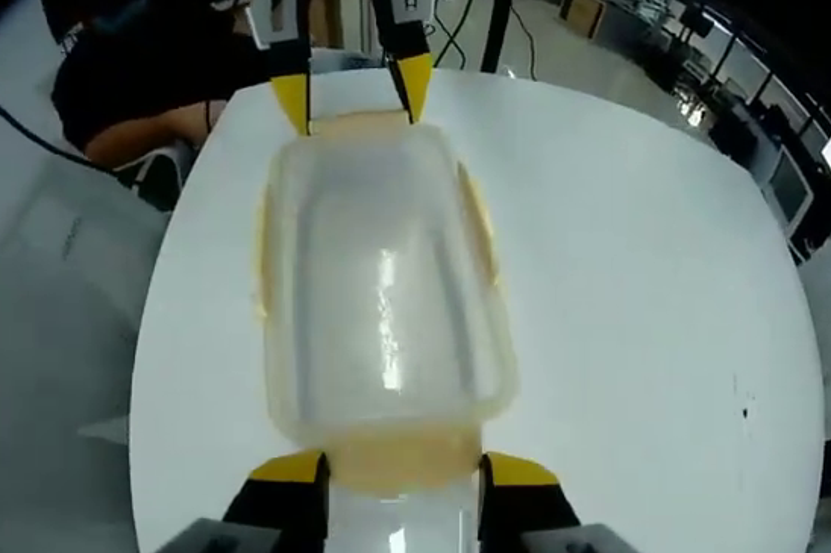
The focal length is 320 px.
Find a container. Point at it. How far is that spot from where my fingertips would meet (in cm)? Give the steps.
Where the fingertips would meet: pixel (427, 429), depth ≈ 12.8 cm
Container: pixel (384, 299), depth ≈ 19.0 cm
Forward = object depth - fingertip depth = 19.0 - 12.8 = 6.2 cm
Right of the fingertips ≈ -2.1 cm
Down from the fingertips ≈ -5.5 cm
Straight-line distance = sqrt(forward^2 + right^2 + down^2) = sqrt(6.2^2 + (-2.1)^2 + (-5.5)^2) = 8.5 cm
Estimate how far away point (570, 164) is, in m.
0.28
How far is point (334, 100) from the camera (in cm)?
31.5
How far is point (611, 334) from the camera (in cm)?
20.9
